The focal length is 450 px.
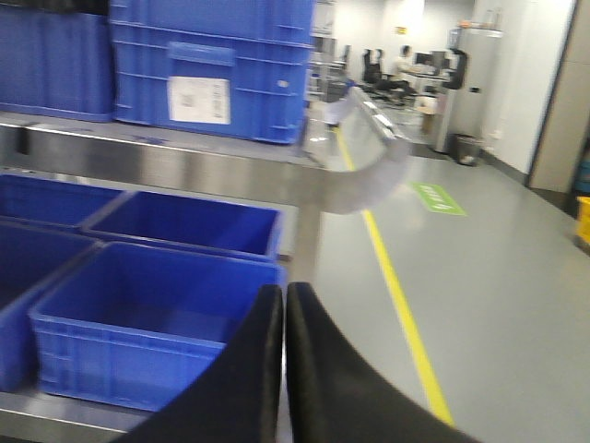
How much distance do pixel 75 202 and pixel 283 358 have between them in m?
1.341

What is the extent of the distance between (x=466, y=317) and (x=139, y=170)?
5.775ft

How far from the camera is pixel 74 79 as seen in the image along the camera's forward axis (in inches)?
28.80

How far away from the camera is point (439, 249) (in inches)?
103.13

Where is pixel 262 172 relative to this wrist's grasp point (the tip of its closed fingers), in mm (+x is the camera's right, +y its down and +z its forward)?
(-31, -68, 466)

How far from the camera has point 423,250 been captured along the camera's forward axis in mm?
2592

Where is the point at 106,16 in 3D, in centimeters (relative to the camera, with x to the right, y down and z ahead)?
(-29.0, -29.9, 73.8)

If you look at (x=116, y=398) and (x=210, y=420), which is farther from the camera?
(x=116, y=398)

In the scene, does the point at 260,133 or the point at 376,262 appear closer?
the point at 260,133

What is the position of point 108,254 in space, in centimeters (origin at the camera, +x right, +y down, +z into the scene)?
(-39.6, 11.7, 101.8)

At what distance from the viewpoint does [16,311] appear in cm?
75.7

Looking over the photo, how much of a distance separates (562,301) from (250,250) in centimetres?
171.7

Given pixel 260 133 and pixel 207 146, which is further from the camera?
pixel 260 133

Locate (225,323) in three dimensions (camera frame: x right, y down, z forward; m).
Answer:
(-0.140, 0.281, 1.051)

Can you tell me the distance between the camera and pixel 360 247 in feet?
8.233

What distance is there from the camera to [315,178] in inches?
22.89

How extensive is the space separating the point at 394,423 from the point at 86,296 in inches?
38.93

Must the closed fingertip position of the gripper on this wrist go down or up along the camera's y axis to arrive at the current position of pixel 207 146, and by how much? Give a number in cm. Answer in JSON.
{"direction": "up", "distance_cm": 10.8}

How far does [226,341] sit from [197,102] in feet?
1.721

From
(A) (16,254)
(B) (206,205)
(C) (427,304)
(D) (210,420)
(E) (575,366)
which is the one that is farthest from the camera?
(C) (427,304)

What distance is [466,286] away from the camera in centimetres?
224.0

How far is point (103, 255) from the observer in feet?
3.288

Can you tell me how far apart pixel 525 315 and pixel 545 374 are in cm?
42.5

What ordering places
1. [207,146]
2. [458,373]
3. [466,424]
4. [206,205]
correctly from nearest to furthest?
1. [207,146]
2. [206,205]
3. [466,424]
4. [458,373]

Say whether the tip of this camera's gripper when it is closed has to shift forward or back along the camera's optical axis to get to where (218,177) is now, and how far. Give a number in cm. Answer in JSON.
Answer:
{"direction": "forward", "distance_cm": 47.4}

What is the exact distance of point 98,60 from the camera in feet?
2.390

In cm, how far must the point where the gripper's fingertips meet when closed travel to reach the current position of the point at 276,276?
90.3
